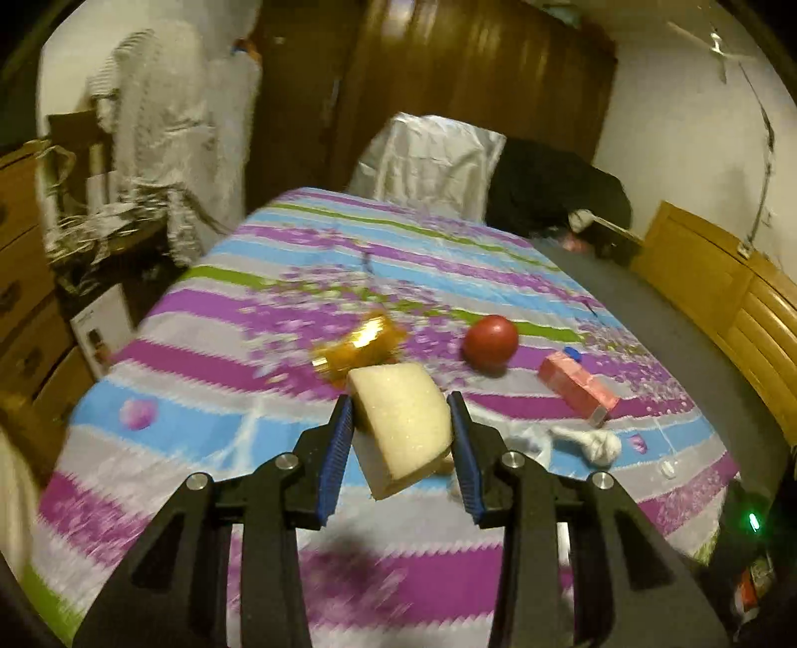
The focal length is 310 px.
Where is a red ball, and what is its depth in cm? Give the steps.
Location: (491, 339)
Edge pixels: (467, 331), (512, 357)
Size in pixels = sqrt((512 - 467)^2 + (357 - 331)^2) = 52 px
Physical size ≈ 7.3 cm
Depth = focal length * physical size / size in pixels = 310 * 7.3 / 52 = 43.5 cm
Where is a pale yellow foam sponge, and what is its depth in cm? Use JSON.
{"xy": [401, 424], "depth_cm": 10.1}
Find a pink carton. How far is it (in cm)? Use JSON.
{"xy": [578, 386], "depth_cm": 38.2}
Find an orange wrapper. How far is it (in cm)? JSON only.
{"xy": [356, 343], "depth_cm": 33.0}
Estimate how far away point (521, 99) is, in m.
1.561
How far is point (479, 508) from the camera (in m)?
0.064
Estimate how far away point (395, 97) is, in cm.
152.8
